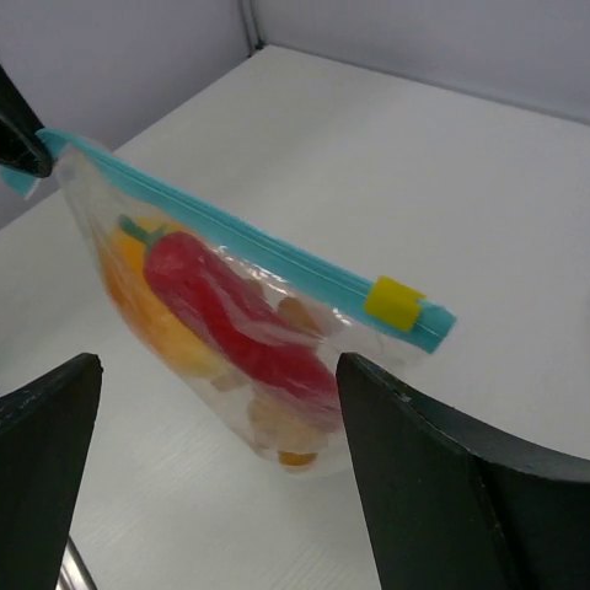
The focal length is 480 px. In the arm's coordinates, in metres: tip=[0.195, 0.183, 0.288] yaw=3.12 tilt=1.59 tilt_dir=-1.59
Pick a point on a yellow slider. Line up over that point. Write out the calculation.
Yellow slider: pixel (396, 304)
Where the gripper would land: (314, 568)
Error right in the image ≈ 0.055 m
Error up in the image ≈ 0.009 m
Image right, in the arm's axes = (cos(yaw), sin(yaw)) = (cos(3.12), sin(3.12)) = (-1.000, 0.022)
Image up, in the arm's axes = (-sin(yaw), cos(yaw)) = (-0.022, -1.000)
Move = error right × image right + error up × image up = 0.055 × (-1.000, 0.022) + 0.009 × (-0.022, -1.000) = (-0.055, -0.008) m
New position = tip + move = (0.195, 0.183) + (-0.055, -0.008) = (0.140, 0.175) m
Length of the move = √((-0.055)² + (-0.008)²) = 0.056 m
Lined up already (within 0.02 m)? 0.056 ≥ 0.02, so no
